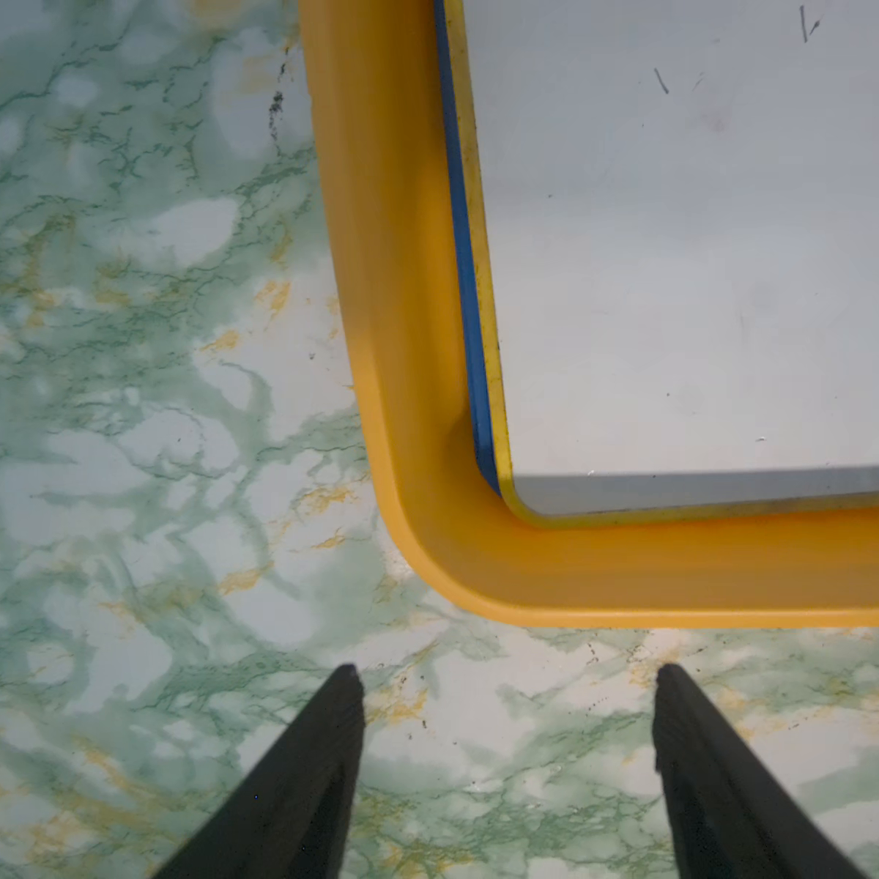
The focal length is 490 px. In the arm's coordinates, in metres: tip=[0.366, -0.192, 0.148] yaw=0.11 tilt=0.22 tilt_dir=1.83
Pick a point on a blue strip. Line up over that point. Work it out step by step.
Blue strip: pixel (442, 38)
Going straight down, the gripper lands at: (505, 475)
Error right in the picture ≈ -0.022 m
Error up in the picture ≈ 0.147 m
Picture right, in the arm's axes = (cos(yaw), sin(yaw)) = (cos(0.11), sin(0.11)) = (0.994, 0.110)
Picture up, in the arm's axes = (-sin(yaw), cos(yaw)) = (-0.110, 0.994)
Move = error right × picture right + error up × picture up = -0.022 × (0.994, 0.110) + 0.147 × (-0.110, 0.994) = (-0.038, 0.144) m
Goal = tip + move = (0.366, -0.192) + (-0.038, 0.144) = (0.328, -0.048) m
Length of the move = √((-0.038)² + 0.144²) = 0.149 m
Lined up before the move (within 0.02 m)? 0.149 ≥ 0.02, so no
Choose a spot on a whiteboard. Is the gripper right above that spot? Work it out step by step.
Whiteboard: pixel (833, 217)
Going straight down, the gripper lands at: (505, 475)
Error right in the picture ≈ 0.113 m
Error up in the picture ≈ 0.090 m
Picture right, in the arm's axes = (cos(yaw), sin(yaw)) = (cos(0.11), sin(0.11)) = (0.994, 0.110)
Picture up, in the arm's axes = (-sin(yaw), cos(yaw)) = (-0.110, 0.994)
Move = error right × picture right + error up × picture up = 0.113 × (0.994, 0.110) + 0.090 × (-0.110, 0.994) = (0.102, 0.102) m
Goal = tip + move = (0.366, -0.192) + (0.102, 0.102) = (0.468, -0.090) m
Length of the move = √(0.102² + 0.102²) = 0.144 m
Lined up (within 0.02 m)? 0.144 ≥ 0.02, so no
